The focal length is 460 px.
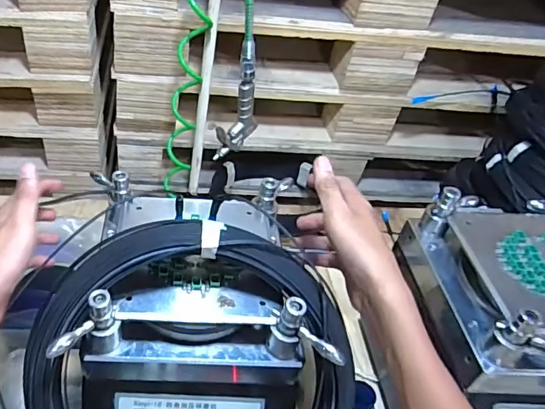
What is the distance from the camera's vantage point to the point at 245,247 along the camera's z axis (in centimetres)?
43.6

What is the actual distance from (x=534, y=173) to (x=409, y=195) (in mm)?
370

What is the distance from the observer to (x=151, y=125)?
93.3cm

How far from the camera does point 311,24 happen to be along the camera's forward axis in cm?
87.0

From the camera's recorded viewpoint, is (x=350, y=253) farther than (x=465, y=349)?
No

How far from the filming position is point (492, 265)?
55.8cm

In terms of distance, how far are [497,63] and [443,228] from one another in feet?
2.140

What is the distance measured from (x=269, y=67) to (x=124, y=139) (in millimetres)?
335

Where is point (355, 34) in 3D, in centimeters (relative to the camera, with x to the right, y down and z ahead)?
(14.0, -30.9, 89.2)

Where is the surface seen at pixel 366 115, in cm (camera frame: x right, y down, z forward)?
(18.3, -18.4, 101.6)

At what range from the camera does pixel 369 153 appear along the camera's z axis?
107.5cm

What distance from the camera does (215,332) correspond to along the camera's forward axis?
447 mm

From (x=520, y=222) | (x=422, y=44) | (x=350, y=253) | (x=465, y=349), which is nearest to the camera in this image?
(x=350, y=253)

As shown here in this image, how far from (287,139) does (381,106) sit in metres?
0.199

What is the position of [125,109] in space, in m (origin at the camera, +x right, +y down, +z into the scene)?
(-0.296, -0.190, 0.882)

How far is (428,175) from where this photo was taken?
122.8 cm

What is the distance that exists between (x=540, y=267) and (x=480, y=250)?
0.057 metres

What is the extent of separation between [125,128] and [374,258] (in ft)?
2.211

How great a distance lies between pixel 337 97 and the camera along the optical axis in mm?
970

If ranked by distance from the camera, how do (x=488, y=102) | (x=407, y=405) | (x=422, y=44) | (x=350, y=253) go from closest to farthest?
(x=407, y=405)
(x=350, y=253)
(x=422, y=44)
(x=488, y=102)

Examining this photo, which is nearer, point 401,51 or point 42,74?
point 42,74

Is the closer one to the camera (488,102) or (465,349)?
(465,349)

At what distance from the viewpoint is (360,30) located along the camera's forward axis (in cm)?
88.5
